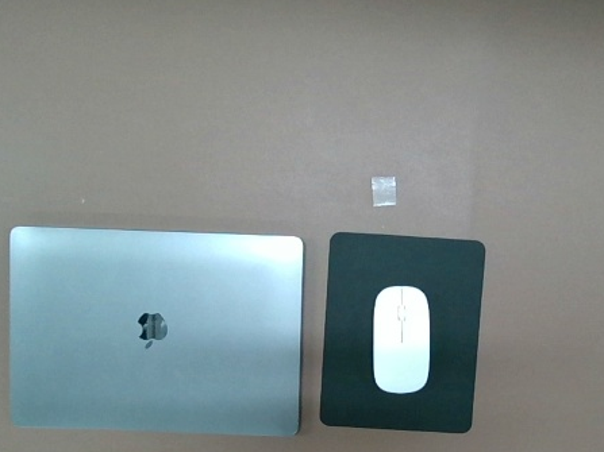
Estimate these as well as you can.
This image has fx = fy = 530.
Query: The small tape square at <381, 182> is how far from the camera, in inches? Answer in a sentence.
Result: From where the picture was taken, the small tape square at <381, 182> is about 21.3 inches away.
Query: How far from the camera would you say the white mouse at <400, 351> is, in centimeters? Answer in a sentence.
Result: The white mouse at <400, 351> is at a depth of 54.5 centimeters.
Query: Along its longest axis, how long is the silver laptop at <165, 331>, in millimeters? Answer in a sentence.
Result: At full length, the silver laptop at <165, 331> measures close to 300 millimeters.
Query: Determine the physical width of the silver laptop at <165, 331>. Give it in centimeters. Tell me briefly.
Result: The silver laptop at <165, 331> has a width of 20.5 centimeters.
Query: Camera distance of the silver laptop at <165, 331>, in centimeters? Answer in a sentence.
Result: From the lens, the silver laptop at <165, 331> is about 53.5 centimeters away.
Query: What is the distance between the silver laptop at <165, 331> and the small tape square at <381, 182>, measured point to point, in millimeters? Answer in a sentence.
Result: The actual distance between the silver laptop at <165, 331> and the small tape square at <381, 182> is close to 269 millimeters.
